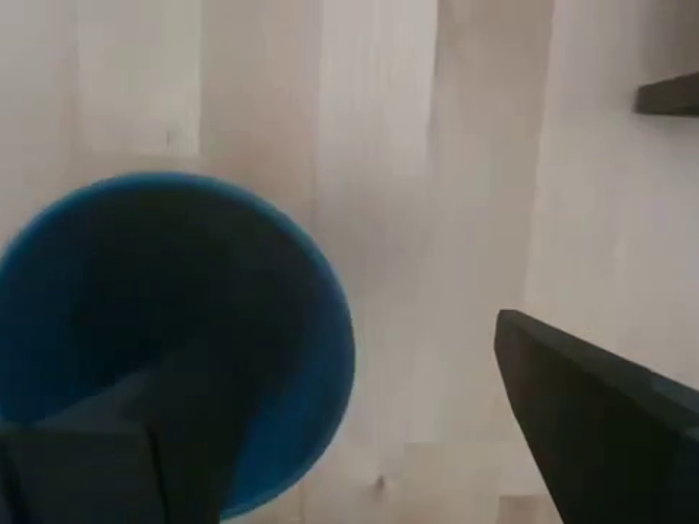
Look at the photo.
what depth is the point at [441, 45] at I'd estimate 19.0 cm.
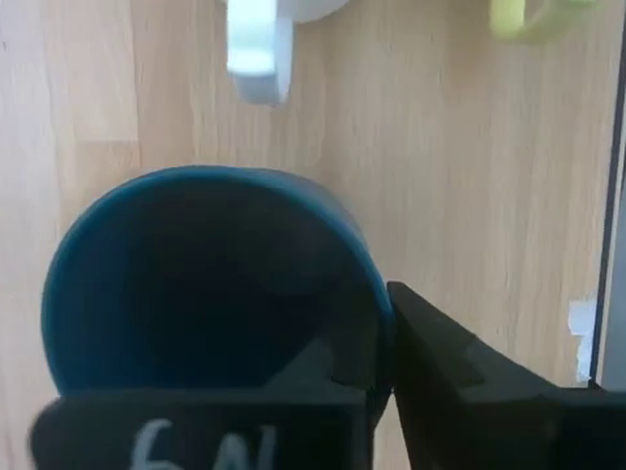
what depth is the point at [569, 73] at I'd estimate 18.6 cm.
